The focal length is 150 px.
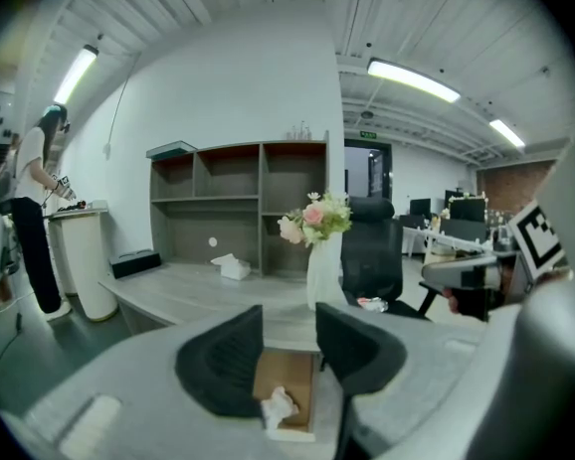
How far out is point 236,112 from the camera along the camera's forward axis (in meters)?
0.634

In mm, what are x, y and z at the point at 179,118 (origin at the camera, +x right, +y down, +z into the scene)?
(-645, -677, 660)

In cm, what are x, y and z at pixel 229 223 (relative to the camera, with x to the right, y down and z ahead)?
(-28.8, -3.5, 71.3)

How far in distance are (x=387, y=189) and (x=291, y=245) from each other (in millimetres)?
3327

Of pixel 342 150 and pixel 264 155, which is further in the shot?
pixel 342 150

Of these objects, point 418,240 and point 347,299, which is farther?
point 418,240

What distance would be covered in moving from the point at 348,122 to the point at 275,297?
3.283 m

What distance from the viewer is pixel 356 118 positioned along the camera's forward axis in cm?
225.3

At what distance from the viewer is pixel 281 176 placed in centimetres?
65.3

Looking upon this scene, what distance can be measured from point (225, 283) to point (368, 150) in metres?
4.251

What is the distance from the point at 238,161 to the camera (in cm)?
66.1

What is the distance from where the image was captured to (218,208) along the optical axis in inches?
27.64

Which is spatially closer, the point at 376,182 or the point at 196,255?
the point at 196,255

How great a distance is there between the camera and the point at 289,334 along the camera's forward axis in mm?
311

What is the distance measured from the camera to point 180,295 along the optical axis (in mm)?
417

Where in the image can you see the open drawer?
(293, 372)

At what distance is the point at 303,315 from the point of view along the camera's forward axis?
0.384 m

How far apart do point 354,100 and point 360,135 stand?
0.687 metres
